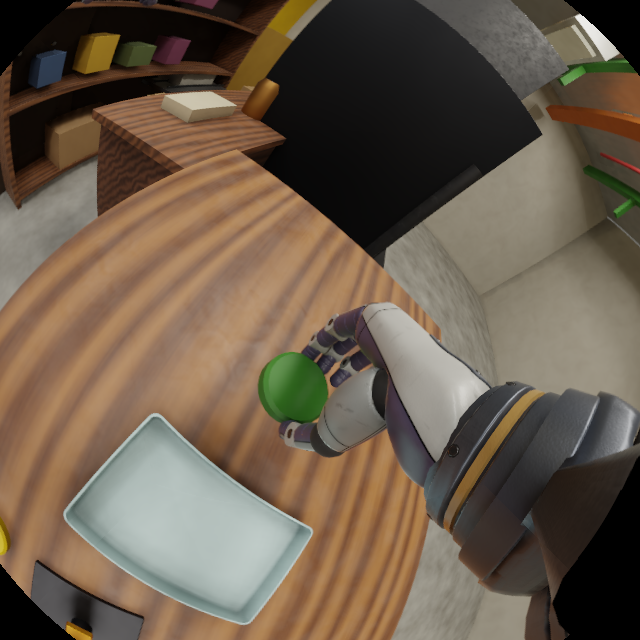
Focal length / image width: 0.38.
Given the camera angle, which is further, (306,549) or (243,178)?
(243,178)

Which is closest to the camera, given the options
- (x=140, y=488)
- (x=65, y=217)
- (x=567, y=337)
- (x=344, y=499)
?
(x=140, y=488)

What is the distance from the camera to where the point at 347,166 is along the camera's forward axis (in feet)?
3.328

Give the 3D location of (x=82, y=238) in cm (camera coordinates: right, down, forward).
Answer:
(-31.3, -10.8, 19.6)

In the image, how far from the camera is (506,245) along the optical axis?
13.506ft

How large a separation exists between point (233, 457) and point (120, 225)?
339 mm

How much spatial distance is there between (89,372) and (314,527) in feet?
1.063

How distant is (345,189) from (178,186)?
970mm

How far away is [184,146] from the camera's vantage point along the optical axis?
542mm

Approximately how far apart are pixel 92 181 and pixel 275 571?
1864 mm

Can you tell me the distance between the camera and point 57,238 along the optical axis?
25.09 inches

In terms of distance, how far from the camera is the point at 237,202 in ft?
1.299

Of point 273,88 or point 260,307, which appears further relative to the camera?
point 273,88

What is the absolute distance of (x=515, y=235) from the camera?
12.682 ft

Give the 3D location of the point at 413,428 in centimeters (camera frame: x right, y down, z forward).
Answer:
(3.0, 3.5, 6.9)

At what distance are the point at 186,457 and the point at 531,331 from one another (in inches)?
218.19

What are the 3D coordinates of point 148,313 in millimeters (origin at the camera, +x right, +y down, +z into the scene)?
(-200, -8, 234)

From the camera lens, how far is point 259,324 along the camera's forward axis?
325mm

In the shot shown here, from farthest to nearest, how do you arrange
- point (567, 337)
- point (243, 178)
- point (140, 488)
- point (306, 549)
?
point (567, 337)
point (243, 178)
point (306, 549)
point (140, 488)

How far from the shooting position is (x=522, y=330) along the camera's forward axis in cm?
378.2

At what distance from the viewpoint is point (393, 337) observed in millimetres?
104

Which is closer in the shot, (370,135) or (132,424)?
(132,424)

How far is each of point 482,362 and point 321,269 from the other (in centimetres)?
405.8
